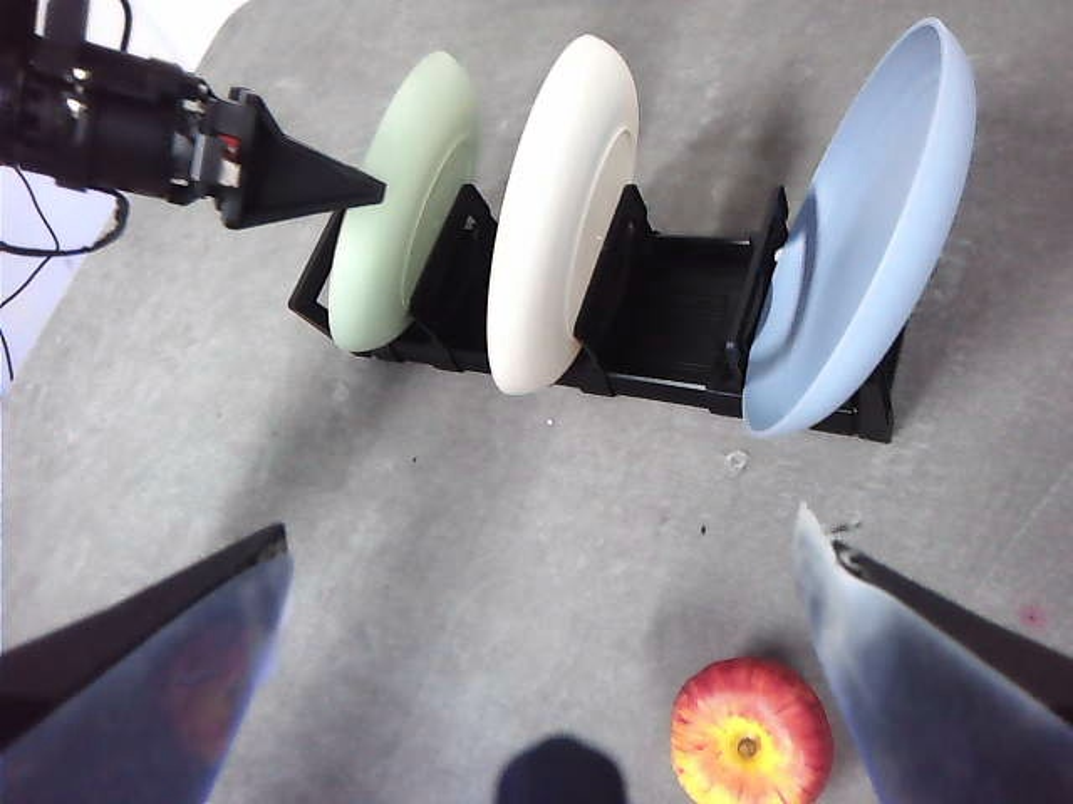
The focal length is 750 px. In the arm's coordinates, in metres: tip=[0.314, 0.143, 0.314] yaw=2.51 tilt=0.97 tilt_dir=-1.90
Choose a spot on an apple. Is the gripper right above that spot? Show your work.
Apple: pixel (753, 734)
Going straight down, the gripper lands at: (764, 728)
Error right in the image ~ -0.005 m
Error up in the image ~ -0.002 m
Image right, in the arm's axes = (cos(yaw), sin(yaw)) = (cos(2.51), sin(2.51)) = (-0.807, 0.590)
Image up, in the arm's axes = (-sin(yaw), cos(yaw)) = (-0.590, -0.807)
Move = error right * image right + error up * image up = -0.005 * (-0.807, 0.590) + (-0.002) * (-0.590, -0.807) = (0.005, -0.001) m
Goal = tip + move = (0.314, 0.143) + (0.005, -0.001) = (0.319, 0.142) m
Length of the move = sqrt(0.005**2 + (-0.001)**2) = 0.005 m
Lined up (within 0.02 m)? 0.005 < 0.02, so yes
